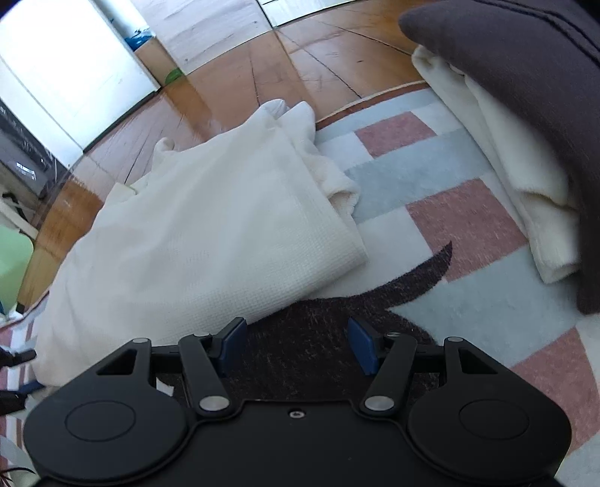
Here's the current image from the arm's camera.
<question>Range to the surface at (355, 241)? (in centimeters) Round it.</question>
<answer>18 centimeters from the camera.</answer>
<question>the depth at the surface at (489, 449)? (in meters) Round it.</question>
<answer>Depth: 0.03 meters.</answer>
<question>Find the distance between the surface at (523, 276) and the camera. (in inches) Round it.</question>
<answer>Roughly 5 inches from the viewpoint.</answer>
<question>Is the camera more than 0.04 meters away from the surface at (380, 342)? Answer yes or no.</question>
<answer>Yes.</answer>
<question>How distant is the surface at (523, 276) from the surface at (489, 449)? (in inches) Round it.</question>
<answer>About 6 inches.</answer>
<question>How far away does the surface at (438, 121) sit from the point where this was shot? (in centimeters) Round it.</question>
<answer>The camera is 23 centimeters from the surface at (438, 121).</answer>
